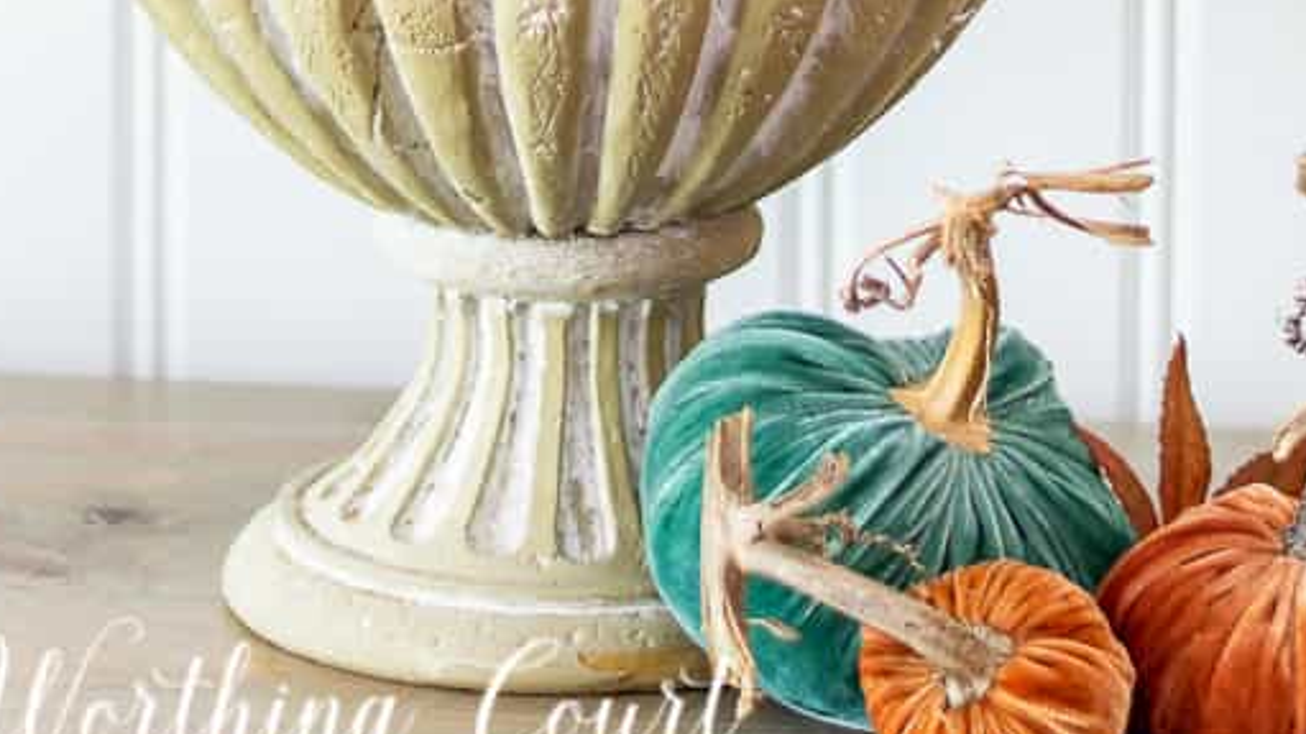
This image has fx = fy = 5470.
Q: What's the as-the-crow-flies distance from the orange velvet pumpkin near (x=1297, y=653) to the stone textured urn near (x=548, y=19)?
A: 0.23 m.
Q: Is the stone textured urn near (x=548, y=19) more in the foreground than pixel (x=65, y=272)? Answer yes or no.
A: Yes.
Q: Tell me the distance from the camera to the teal velvet pumpkin near (x=883, y=482).
A: 1.30 m.
Q: How far is pixel (x=65, y=272) away from the teal velvet pumpkin near (x=883, y=482)?
A: 0.47 m.
Q: What is the distance between pixel (x=474, y=336) and pixel (x=231, y=300), measured point to point?
A: 0.29 m.
Q: From the camera, how far is the orange velvet pumpkin near (x=1297, y=653)?
A: 1.30 m.
Q: Can you tell me which is farther away, pixel (x=1072, y=267) or pixel (x=474, y=336)?
A: Pixel (x=1072, y=267).
Q: Distance of pixel (x=231, y=300) from the lens?
A: 1.70 m.
